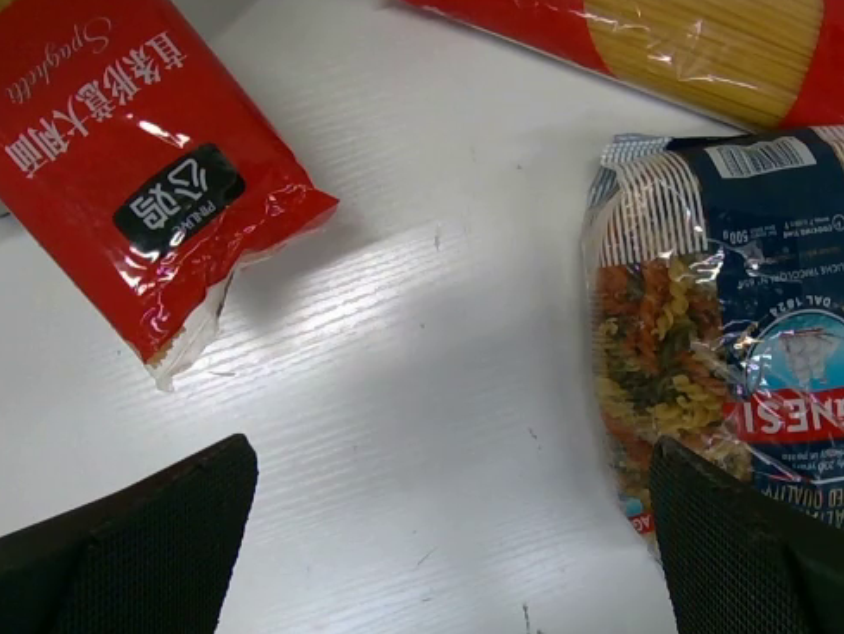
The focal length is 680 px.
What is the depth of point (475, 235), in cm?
31.4
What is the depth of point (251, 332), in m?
0.309
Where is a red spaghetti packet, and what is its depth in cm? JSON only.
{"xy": [114, 159], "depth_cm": 20.8}
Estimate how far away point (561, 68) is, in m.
0.310
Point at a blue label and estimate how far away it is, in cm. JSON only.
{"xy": [767, 332], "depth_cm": 26.5}
